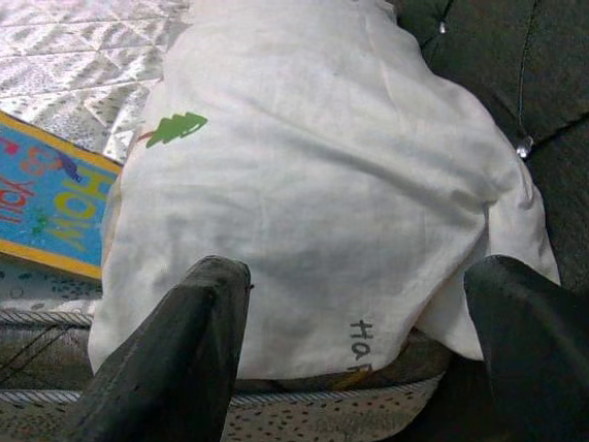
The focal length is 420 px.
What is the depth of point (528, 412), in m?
0.076
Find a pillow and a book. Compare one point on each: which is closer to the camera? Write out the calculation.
Pillow: pixel (303, 152), depth ≈ 28.3 cm
Book: pixel (54, 183), depth ≈ 36.7 cm
Compare the depths: 28.3 < 36.7
Closer: pillow
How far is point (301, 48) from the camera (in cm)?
35.7
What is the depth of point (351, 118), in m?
0.298
